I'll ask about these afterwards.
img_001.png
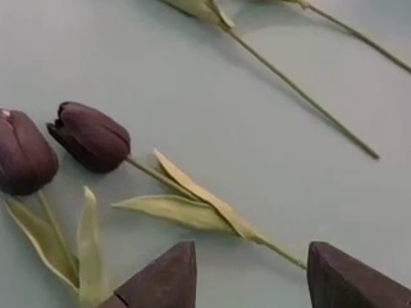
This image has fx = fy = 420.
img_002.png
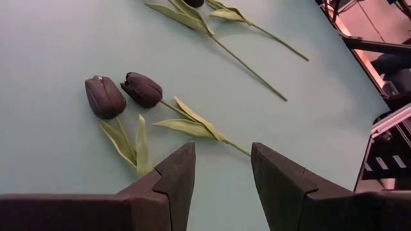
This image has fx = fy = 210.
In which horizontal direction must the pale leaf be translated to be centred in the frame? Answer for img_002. right
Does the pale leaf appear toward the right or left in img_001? left
